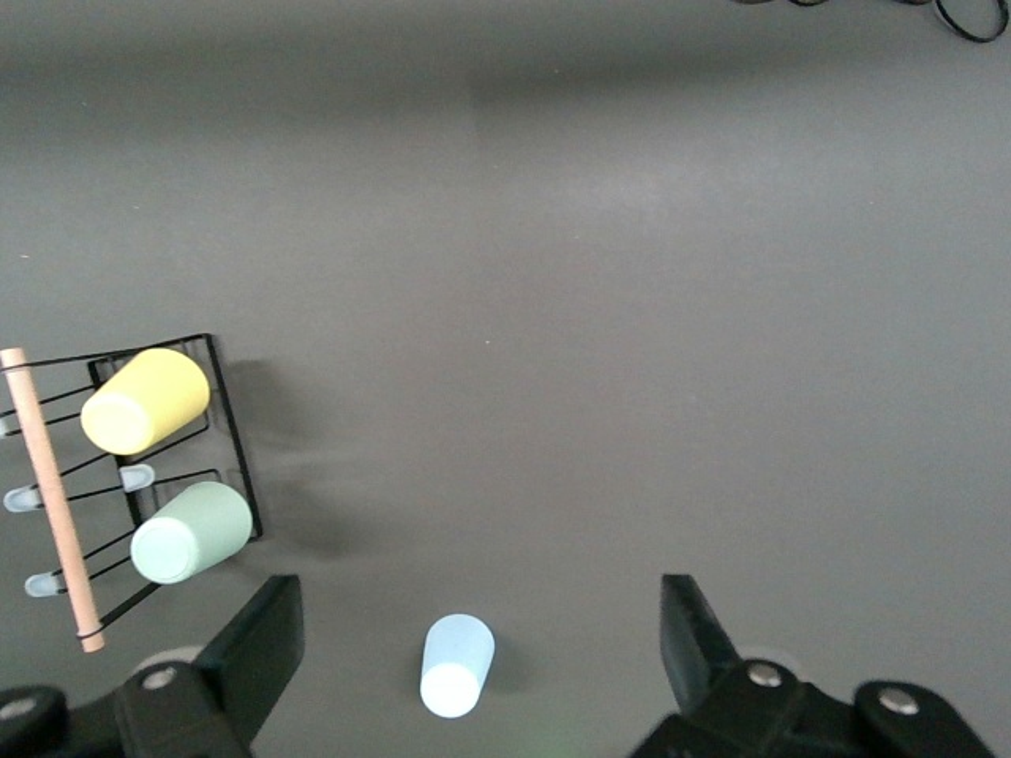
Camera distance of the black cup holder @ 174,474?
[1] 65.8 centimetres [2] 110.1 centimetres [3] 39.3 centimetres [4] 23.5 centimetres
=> 1
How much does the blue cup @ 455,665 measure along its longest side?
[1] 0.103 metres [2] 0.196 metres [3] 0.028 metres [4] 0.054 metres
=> 1
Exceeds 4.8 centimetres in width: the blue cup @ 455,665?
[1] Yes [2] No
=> 1
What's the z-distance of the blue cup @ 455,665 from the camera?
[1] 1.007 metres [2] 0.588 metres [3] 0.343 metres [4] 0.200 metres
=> 2
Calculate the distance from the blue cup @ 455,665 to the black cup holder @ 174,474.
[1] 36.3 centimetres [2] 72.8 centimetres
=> 1
